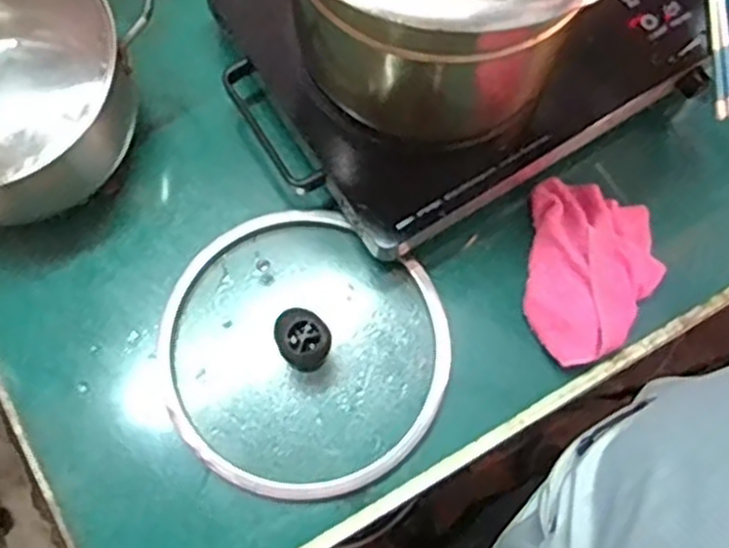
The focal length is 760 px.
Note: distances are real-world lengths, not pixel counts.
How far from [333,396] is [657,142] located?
1.910 feet

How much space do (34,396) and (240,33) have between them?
0.37 metres

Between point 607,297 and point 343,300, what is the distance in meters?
0.23

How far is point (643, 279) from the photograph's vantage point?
66.8cm

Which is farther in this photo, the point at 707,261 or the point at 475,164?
the point at 707,261

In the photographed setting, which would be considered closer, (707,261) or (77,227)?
(77,227)

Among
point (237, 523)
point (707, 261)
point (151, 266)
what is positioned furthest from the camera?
point (707, 261)

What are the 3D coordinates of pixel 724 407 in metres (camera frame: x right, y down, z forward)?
(0.189, 0.070, 0.400)

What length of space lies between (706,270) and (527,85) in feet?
1.68

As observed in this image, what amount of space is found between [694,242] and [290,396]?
24.98 inches

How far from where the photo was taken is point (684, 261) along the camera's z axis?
102.6 cm

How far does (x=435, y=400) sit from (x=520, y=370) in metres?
0.08

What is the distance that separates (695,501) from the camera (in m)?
0.34

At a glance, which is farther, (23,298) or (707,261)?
(707,261)

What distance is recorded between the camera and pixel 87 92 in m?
0.75

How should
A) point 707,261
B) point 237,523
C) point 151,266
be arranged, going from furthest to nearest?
1. point 707,261
2. point 151,266
3. point 237,523

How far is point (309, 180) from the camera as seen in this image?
0.66 meters

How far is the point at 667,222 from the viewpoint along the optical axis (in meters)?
1.01

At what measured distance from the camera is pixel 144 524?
62.3 centimetres

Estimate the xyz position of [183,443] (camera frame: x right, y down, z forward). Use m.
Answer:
(-0.149, 0.139, 0.628)

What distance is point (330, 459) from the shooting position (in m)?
0.64

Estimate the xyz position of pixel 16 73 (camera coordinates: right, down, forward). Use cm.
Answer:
(-32.6, -18.8, 71.7)

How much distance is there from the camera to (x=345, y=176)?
2.374 ft
